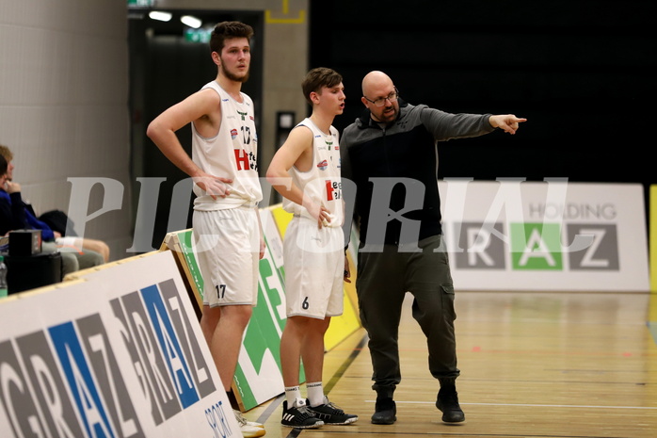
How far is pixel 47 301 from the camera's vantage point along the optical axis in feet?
19.8

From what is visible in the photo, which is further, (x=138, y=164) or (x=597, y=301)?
(x=138, y=164)

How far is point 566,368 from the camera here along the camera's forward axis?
12805 millimetres

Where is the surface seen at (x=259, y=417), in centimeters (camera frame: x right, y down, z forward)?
(-36, 105, 992)

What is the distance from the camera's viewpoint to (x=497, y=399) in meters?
10.8

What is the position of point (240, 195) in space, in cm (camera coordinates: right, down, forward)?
(-41, -11, 880)

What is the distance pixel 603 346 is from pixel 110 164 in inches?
371

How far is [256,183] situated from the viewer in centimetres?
907

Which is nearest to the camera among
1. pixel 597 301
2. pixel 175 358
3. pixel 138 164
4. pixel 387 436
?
pixel 175 358

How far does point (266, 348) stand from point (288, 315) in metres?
2.05

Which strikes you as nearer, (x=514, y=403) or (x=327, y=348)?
(x=514, y=403)

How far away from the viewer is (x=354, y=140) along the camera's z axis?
9953 millimetres

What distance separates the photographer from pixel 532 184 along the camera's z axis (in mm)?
21437

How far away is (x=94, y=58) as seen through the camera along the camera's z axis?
2120 centimetres

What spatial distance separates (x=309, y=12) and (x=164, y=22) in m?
2.95

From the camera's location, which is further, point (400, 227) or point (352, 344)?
point (352, 344)

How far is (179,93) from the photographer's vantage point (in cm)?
3134

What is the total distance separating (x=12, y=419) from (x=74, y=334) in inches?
34.4

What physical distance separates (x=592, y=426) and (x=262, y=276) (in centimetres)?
346

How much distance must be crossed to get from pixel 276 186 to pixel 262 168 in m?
16.0

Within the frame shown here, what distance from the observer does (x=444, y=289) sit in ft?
31.2

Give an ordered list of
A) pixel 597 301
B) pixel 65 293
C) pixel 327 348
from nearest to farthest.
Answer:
1. pixel 65 293
2. pixel 327 348
3. pixel 597 301

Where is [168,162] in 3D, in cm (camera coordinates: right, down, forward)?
(-263, -93, 3091)
